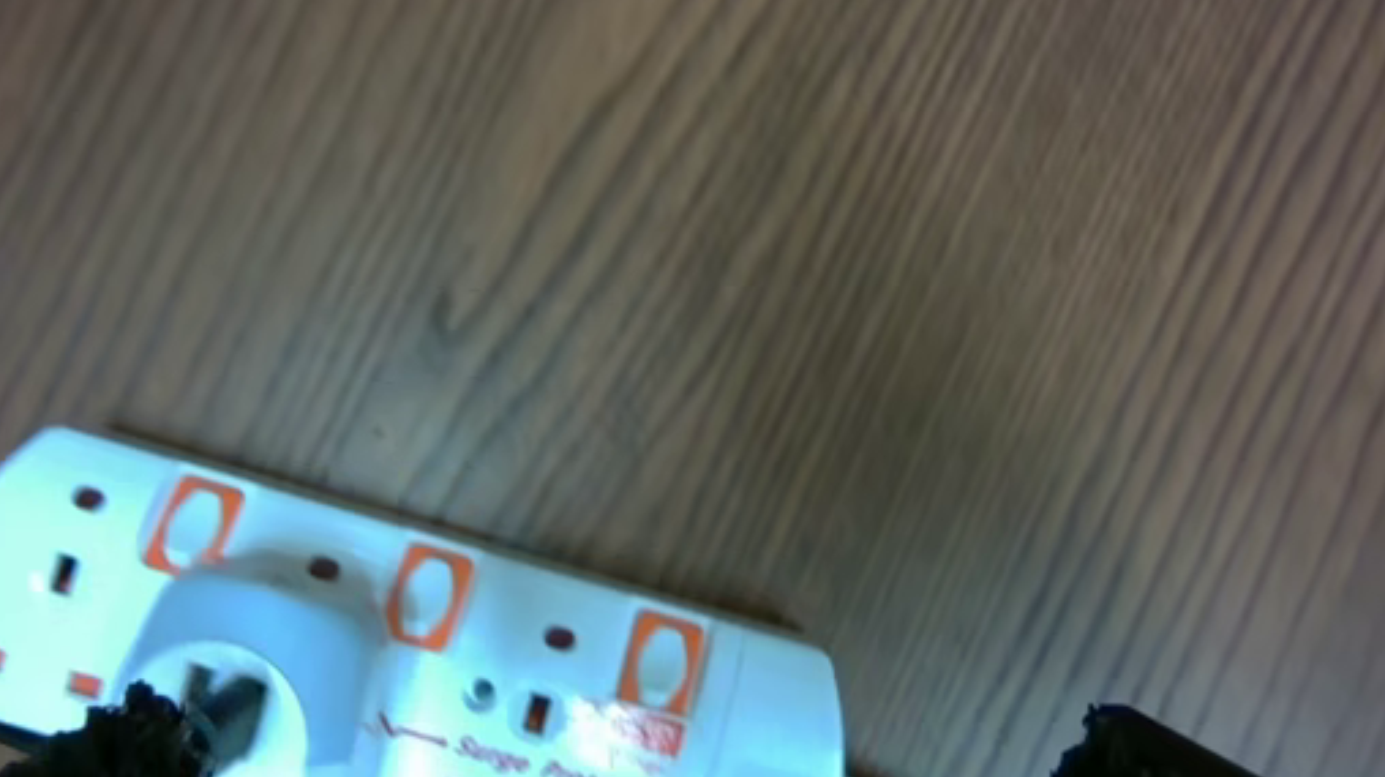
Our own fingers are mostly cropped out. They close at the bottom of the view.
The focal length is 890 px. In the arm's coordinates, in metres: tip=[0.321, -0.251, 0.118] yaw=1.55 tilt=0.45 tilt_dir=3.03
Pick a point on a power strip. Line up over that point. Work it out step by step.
Power strip: pixel (535, 718)
Going straight down, the gripper lands at: (632, 583)
Gap right in the picture ≈ -0.021 m
Gap up in the picture ≈ -0.027 m
Picture right, in the arm's axes = (cos(yaw), sin(yaw)) = (cos(1.55), sin(1.55)) = (0.021, 1.000)
Picture up, in the arm's axes = (-sin(yaw), cos(yaw)) = (-1.000, 0.021)
Move = gap right × picture right + gap up × picture up = -0.021 × (0.021, 1.000) + (-0.027) × (-1.000, 0.021) = (0.027, -0.022) m
New position = tip + move = (0.321, -0.251) + (0.027, -0.022) = (0.348, -0.273) m
Length of the move = √(0.027² + (-0.022)²) = 0.035 m
Lined up before moving (within 0.02 m)? 0.035 ≥ 0.02, so no
